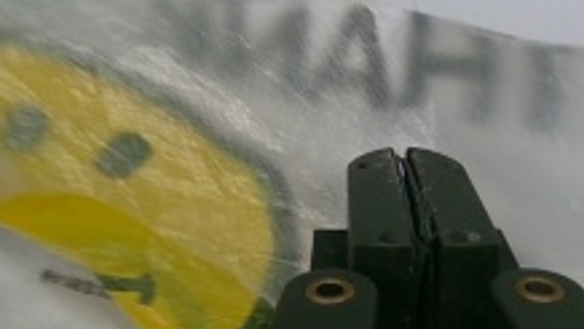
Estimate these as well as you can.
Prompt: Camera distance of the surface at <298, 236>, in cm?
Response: 12.3

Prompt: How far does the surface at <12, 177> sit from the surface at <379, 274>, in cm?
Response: 9.7

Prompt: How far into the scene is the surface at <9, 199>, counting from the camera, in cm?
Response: 13.9

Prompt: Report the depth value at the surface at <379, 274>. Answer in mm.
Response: 77

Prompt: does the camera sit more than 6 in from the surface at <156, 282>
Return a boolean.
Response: False

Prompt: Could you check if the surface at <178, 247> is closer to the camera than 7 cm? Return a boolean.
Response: False

